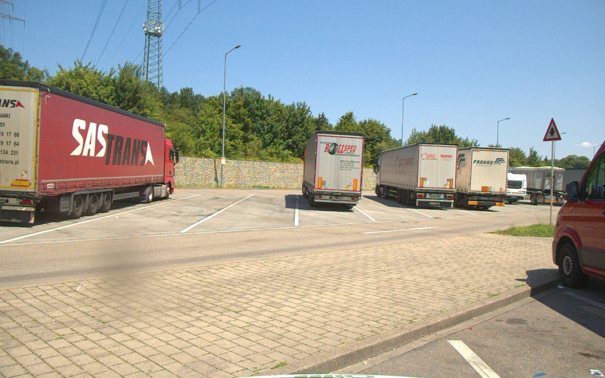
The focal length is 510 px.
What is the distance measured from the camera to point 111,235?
14.2m

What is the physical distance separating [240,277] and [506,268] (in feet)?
15.7

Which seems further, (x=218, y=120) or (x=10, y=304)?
(x=218, y=120)

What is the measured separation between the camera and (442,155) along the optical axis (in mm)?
32122

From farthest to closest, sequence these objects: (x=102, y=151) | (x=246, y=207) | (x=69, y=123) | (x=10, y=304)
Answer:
(x=246, y=207)
(x=102, y=151)
(x=69, y=123)
(x=10, y=304)

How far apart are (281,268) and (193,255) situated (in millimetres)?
2852

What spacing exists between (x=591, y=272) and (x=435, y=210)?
2301cm

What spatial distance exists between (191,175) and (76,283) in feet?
132

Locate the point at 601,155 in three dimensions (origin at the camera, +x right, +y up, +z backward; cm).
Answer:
(434, 43, -750)

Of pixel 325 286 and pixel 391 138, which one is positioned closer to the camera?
pixel 325 286

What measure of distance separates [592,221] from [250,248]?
699 centimetres

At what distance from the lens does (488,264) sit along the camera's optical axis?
9.45m

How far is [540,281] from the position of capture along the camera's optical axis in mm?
7932

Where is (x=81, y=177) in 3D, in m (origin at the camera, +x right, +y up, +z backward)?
(-7.81, 0.27, -17.61)

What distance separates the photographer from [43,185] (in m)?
15.0

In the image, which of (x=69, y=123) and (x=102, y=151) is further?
(x=102, y=151)

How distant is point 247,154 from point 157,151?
1117 inches

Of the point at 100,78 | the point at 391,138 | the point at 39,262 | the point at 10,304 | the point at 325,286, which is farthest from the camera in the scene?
the point at 391,138

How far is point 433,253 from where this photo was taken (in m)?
10.6

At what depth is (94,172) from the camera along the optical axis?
18.7 meters

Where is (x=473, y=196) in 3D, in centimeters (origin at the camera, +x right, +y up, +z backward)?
(1081, -64, -3315)

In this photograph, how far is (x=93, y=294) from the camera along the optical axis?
6142 mm

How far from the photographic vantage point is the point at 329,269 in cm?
836
